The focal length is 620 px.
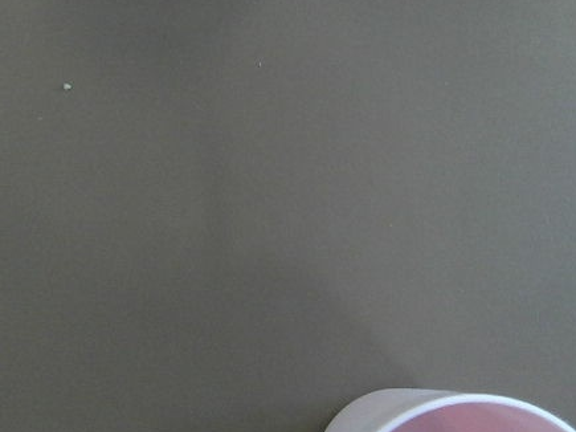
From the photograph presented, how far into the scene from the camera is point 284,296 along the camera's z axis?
0.224 meters

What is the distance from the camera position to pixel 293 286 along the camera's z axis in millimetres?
225

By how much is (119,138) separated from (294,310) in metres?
0.090

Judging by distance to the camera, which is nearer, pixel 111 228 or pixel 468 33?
pixel 111 228

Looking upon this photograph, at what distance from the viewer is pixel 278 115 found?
23.3cm

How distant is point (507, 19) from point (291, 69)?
0.091 meters

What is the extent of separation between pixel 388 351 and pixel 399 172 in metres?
0.067

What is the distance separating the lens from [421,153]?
0.773ft

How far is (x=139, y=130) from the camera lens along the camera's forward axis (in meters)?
0.229

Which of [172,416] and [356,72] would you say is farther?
[356,72]

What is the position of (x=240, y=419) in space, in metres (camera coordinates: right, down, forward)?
(-0.017, 0.071, 0.217)

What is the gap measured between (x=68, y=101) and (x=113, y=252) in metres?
0.058

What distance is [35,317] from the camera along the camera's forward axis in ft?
0.713

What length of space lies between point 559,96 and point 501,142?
0.032 meters

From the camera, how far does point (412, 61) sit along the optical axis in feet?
0.788

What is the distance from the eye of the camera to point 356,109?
23.6cm

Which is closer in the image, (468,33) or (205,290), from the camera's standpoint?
(205,290)

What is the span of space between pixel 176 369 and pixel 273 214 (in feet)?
0.212

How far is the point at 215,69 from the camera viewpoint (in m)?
0.234

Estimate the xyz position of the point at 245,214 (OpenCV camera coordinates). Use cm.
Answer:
(-1.6, -0.1, 22.7)

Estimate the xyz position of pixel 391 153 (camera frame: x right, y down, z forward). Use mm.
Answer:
(40, -24, 235)
